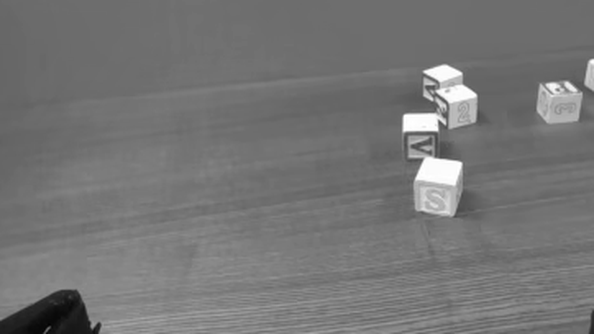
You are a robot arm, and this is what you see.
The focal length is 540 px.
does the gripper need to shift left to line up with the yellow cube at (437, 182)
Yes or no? No
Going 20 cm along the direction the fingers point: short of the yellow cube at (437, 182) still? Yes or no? Yes
